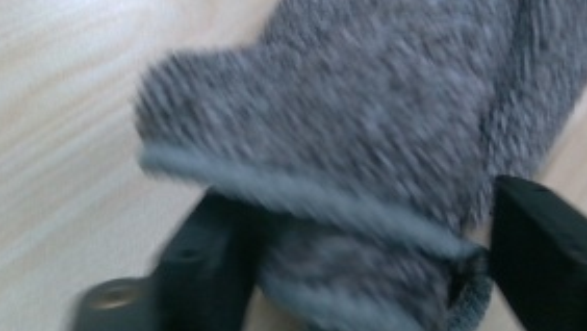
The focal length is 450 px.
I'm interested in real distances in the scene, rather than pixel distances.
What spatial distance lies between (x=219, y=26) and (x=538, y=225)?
0.140m

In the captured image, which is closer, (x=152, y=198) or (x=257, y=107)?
(x=257, y=107)

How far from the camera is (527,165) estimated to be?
4.36 inches

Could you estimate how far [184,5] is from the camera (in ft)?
0.592

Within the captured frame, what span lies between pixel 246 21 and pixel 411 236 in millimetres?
129

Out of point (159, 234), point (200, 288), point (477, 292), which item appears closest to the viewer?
point (200, 288)

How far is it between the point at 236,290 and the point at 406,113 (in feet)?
0.144

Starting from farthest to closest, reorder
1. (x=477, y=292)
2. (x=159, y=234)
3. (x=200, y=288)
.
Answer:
(x=159, y=234) → (x=477, y=292) → (x=200, y=288)

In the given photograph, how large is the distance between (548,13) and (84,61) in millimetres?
146

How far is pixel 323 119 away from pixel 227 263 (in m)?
0.031

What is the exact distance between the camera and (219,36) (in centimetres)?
17.4

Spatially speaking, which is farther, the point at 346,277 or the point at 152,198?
the point at 152,198

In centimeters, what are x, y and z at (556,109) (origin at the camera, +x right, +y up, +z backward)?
(7.1, 1.5, -11.7)

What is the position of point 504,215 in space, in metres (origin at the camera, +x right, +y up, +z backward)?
(0.041, -0.010, -0.085)

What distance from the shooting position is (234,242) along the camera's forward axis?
0.079 metres

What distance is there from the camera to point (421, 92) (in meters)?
0.083

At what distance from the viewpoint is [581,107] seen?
6.96 inches

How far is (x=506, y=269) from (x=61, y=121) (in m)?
0.136

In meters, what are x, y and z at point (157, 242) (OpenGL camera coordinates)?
(-0.039, -0.022, -0.133)

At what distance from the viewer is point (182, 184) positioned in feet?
0.463

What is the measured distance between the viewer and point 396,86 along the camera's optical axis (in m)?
0.084

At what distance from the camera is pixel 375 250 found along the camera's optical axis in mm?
80

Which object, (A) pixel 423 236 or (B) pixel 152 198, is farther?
(B) pixel 152 198
